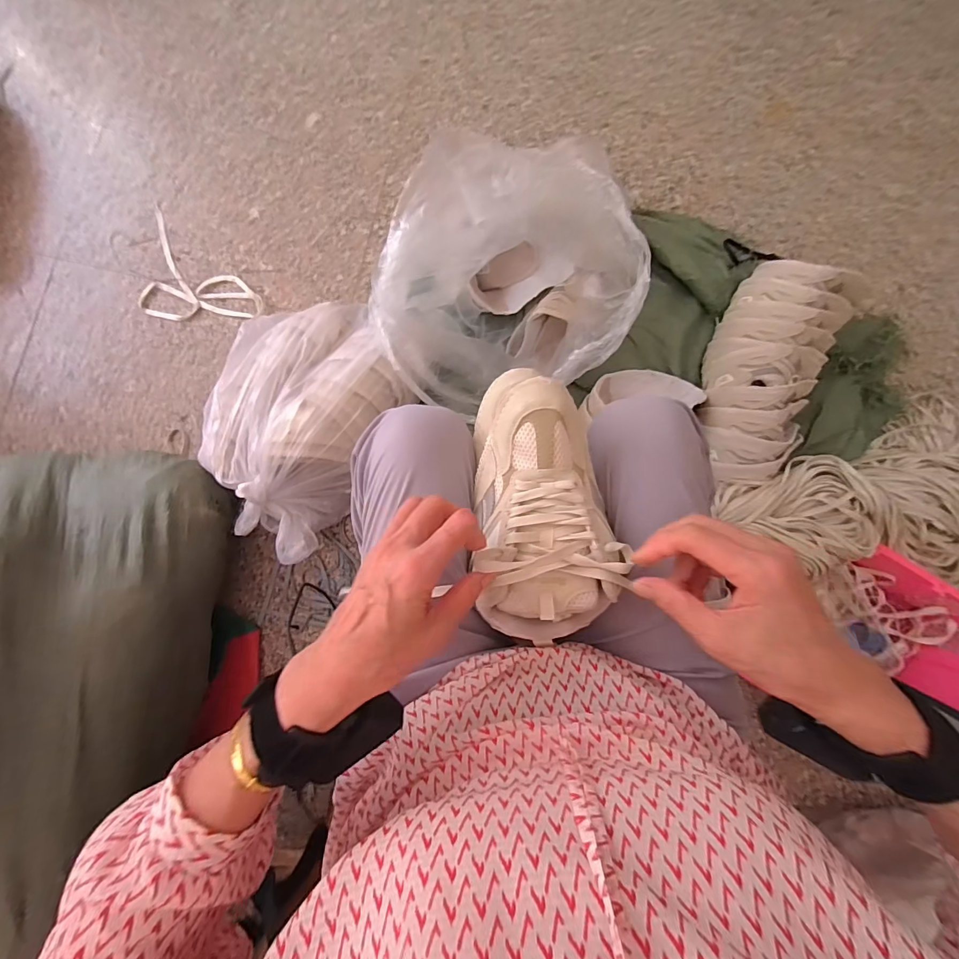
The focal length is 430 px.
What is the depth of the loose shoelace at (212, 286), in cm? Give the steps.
Endpoints: (154, 212), (264, 308)
Actual size ~ 29.4 cm
Size in pixels = sqrt((264 - 154)**2 + (308 - 212)**2) = 146 px
Distance from the camera = focal length * actual size / size in pixels = 430 * 29.4 / 146 = 86.6 cm
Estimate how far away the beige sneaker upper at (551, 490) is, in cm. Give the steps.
Endpoints: (535, 371), (535, 645)
Actual size ~ 23.7 cm
Size in pixels = 645 - 371 = 274 px
Distance from the camera = focal length * actual size / size in pixels = 430 * 23.7 / 274 = 37.2 cm
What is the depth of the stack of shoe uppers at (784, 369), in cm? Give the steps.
Endpoints: (822, 264), (719, 483)
Actual size ~ 41.9 cm
Size in pixels = sqrt((822 - 719)**2 + (483 - 264)**2) = 242 px
Distance from the camera = focal length * actual size / size in pixels = 430 * 41.9 / 242 = 74.5 cm
